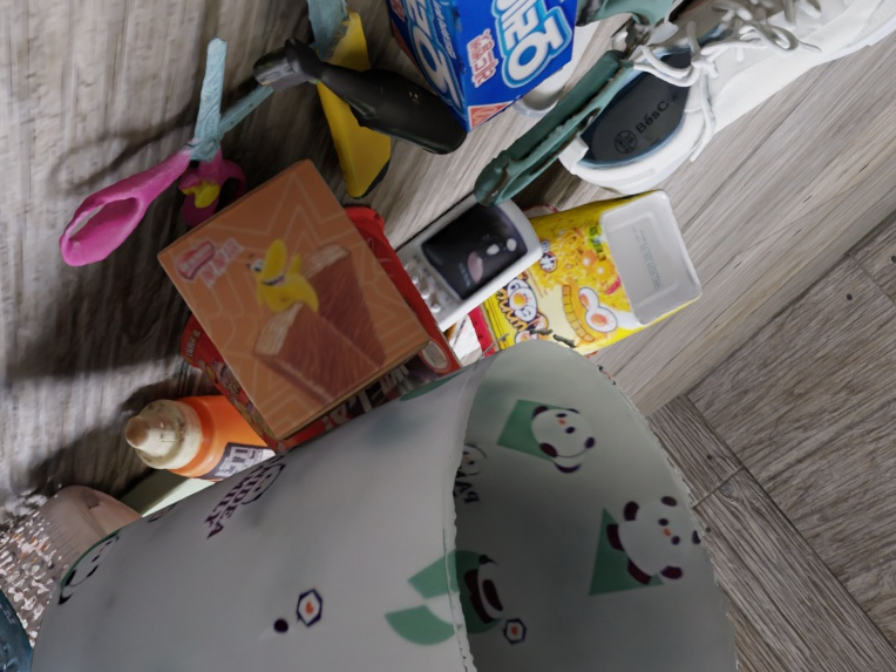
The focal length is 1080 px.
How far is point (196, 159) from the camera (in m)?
0.41
